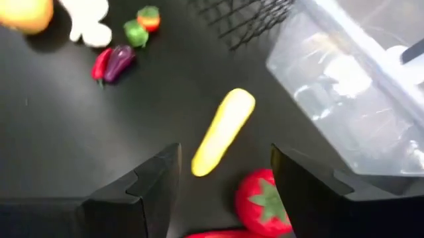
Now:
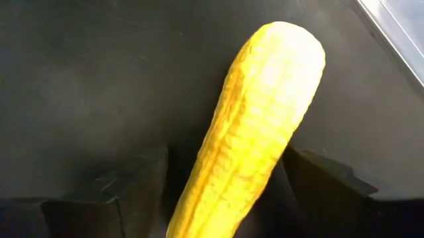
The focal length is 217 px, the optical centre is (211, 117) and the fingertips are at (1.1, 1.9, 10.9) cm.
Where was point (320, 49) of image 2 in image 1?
[252, 99]
